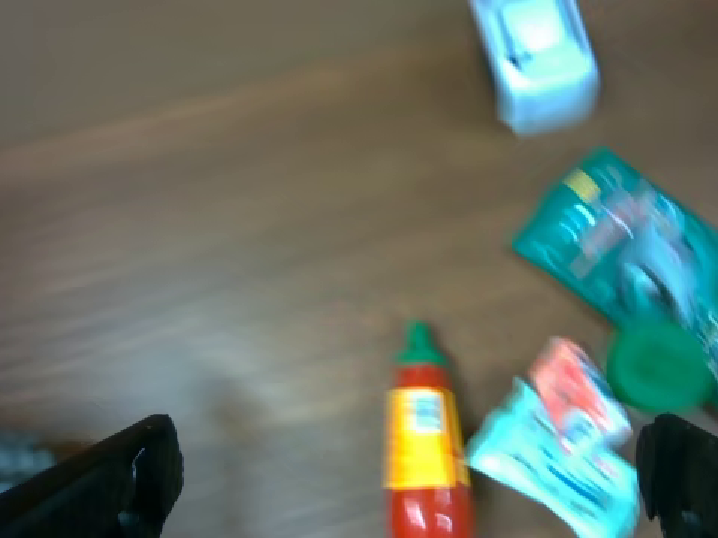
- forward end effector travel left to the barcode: 21cm
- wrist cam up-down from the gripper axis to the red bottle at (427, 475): 21cm down
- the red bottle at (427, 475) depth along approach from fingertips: 17cm
